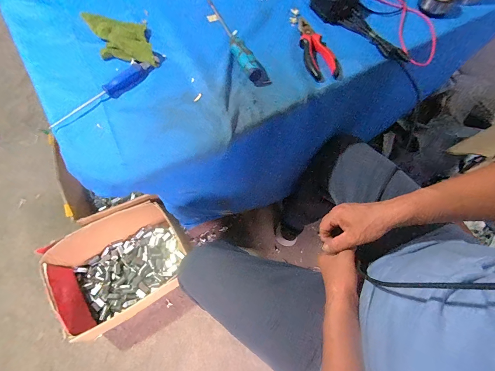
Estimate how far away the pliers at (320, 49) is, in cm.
49.6
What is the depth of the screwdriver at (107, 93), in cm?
44.3
